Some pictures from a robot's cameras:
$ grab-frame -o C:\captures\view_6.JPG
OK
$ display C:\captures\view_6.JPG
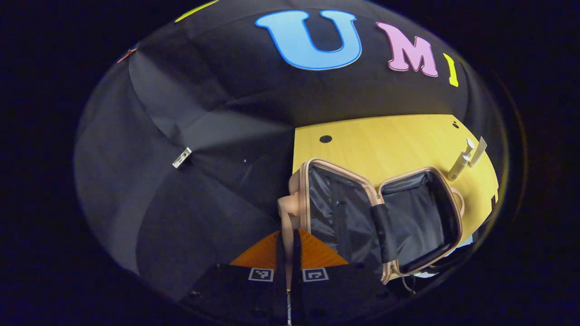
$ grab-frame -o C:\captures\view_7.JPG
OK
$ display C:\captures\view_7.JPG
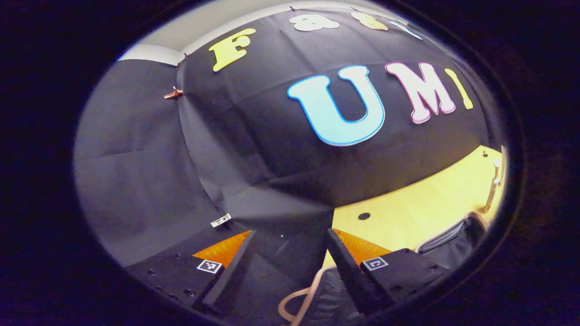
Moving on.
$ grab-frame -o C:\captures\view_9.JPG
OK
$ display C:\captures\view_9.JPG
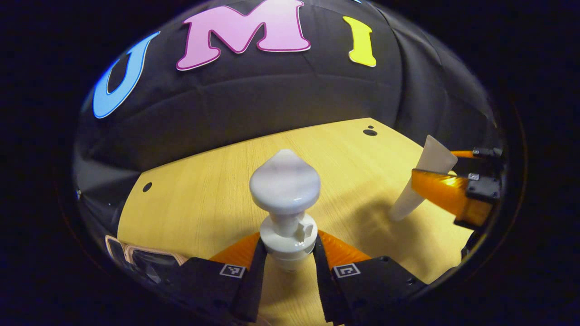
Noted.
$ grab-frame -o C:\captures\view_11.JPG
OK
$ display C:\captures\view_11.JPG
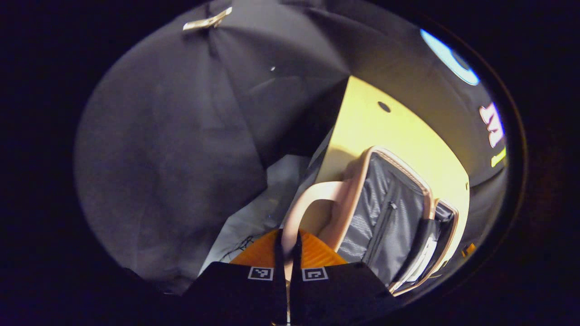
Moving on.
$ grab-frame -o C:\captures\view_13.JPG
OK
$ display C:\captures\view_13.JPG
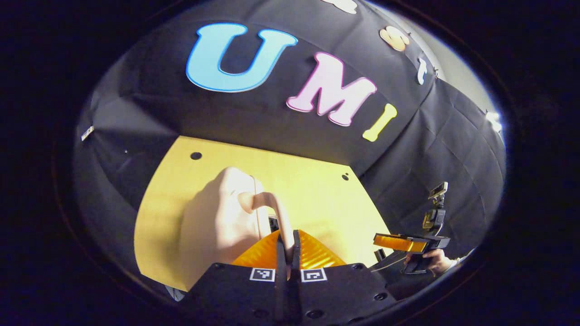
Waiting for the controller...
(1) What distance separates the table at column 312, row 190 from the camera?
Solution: 69.3 centimeters
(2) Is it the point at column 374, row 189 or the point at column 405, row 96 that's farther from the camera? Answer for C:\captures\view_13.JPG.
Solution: the point at column 374, row 189
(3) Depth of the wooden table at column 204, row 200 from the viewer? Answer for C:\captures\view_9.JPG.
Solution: 28.5 centimeters
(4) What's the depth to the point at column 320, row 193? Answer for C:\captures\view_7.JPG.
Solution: 60.7 centimeters
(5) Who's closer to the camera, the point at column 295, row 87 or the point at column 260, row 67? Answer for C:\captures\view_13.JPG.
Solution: the point at column 260, row 67
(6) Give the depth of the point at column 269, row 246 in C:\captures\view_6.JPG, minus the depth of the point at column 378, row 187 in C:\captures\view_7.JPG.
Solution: -45.5 centimeters
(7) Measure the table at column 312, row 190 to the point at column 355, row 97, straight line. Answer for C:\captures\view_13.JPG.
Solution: 52.8 centimeters
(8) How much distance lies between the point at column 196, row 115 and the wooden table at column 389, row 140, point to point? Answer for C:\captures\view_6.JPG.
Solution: 76.0 centimeters
